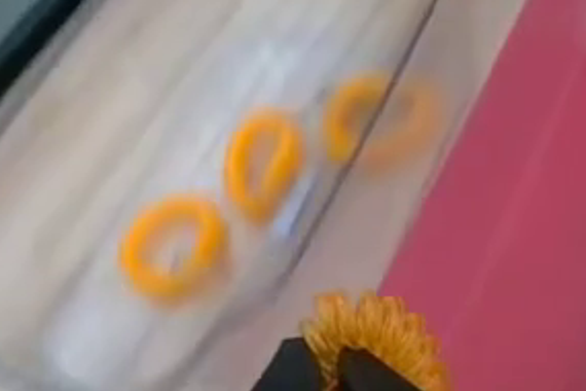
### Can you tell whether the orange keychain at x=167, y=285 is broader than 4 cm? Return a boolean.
True

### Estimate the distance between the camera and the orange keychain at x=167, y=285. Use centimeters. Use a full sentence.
Looking through the camera, the orange keychain at x=167, y=285 is about 31.4 cm away.

